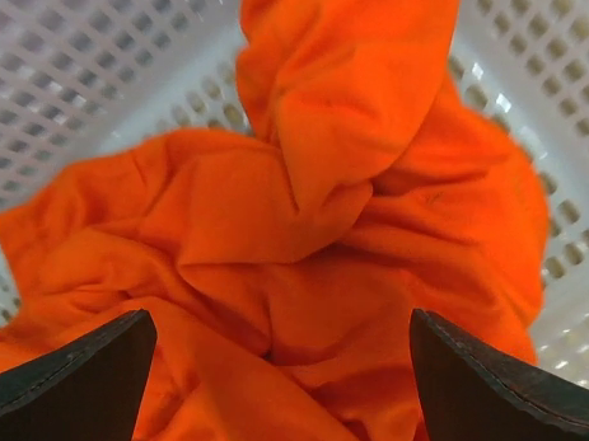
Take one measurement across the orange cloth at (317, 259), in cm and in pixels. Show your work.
True span ≈ 22.6 cm
Edges: (9, 259), (540, 259)
Span in pixels = 540 - 9 = 531 px
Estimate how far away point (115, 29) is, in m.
0.19
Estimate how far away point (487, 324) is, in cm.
17.2
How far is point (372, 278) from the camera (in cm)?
17.8
